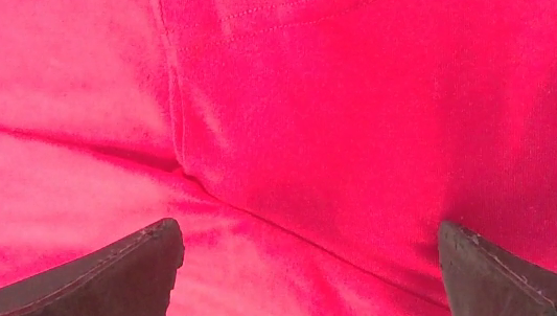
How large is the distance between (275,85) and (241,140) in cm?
2.2

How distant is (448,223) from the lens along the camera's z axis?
13.6cm

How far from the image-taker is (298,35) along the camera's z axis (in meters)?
0.140

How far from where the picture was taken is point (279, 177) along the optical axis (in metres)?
0.153

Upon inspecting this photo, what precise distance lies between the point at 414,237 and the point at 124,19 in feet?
0.411

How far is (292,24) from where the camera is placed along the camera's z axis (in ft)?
0.459

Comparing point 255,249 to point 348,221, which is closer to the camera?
point 348,221

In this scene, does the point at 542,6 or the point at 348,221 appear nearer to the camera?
the point at 542,6

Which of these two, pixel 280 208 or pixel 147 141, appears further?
pixel 147 141

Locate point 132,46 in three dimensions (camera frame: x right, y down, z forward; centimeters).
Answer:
(-5.1, -4.0, 16.8)

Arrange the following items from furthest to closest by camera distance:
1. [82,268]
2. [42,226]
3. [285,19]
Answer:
1. [42,226]
2. [285,19]
3. [82,268]

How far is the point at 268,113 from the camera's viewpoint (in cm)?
15.0

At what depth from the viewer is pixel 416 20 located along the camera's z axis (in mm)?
124

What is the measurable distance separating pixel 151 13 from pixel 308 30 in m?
0.058

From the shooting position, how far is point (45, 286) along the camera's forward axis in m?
0.094

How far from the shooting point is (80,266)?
105mm

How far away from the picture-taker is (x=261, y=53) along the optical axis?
0.482ft

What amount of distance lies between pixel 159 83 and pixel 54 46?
4.8 centimetres

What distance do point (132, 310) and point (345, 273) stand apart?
2.94 inches

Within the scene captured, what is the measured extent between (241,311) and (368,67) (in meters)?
0.113

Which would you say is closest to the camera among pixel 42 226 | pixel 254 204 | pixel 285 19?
pixel 285 19

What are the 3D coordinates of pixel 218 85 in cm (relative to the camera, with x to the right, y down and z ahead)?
(-1.9, -2.4, 15.5)

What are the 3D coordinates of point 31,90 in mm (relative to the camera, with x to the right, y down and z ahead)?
(-99, -27, 195)
